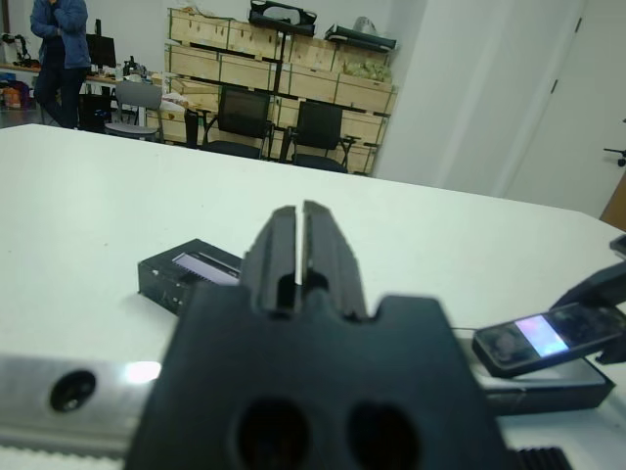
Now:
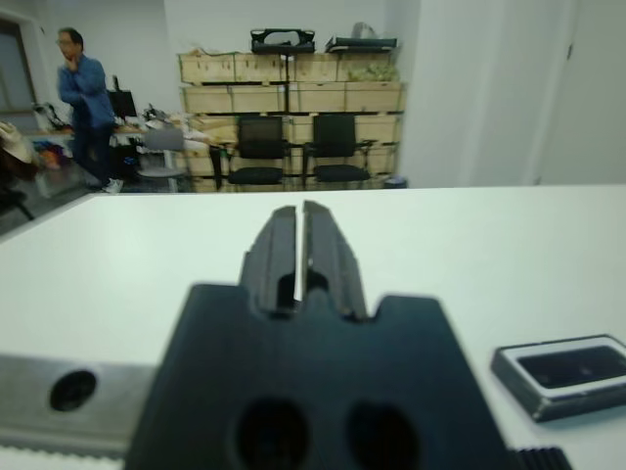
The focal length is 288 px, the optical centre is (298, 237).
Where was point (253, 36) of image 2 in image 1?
[253, 6]
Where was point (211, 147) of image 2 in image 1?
[189, 112]
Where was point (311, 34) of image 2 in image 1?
[313, 17]
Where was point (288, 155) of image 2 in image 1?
[269, 136]
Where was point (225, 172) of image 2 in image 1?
[200, 142]
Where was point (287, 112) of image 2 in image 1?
[275, 92]
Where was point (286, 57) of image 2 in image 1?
[283, 35]
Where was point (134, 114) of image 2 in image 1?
[113, 64]
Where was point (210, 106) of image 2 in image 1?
[196, 70]
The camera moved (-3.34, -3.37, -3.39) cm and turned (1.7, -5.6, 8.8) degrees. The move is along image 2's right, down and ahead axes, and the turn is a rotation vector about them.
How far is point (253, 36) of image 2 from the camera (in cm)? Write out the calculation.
Match in image 1: (253, 6)
Lens distortion: small
Corrected for the turn = (253, 6) rotated by (-1.7, 5.6, -8.8) degrees = (249, 30)
Parallax in y = 30 - 36 = -6 px, too small to triangulate
Depth by eye ≈ 252.6 cm
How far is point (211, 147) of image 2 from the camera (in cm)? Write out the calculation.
Match in image 1: (189, 112)
Lens distortion: small
Corrected for the turn = (189, 112) rotated by (-1.7, 5.6, -8.8) degrees = (205, 141)
Parallax in x = 205 - 211 = -6 px, too small to triangulate
Depth by eye ≈ 221.6 cm
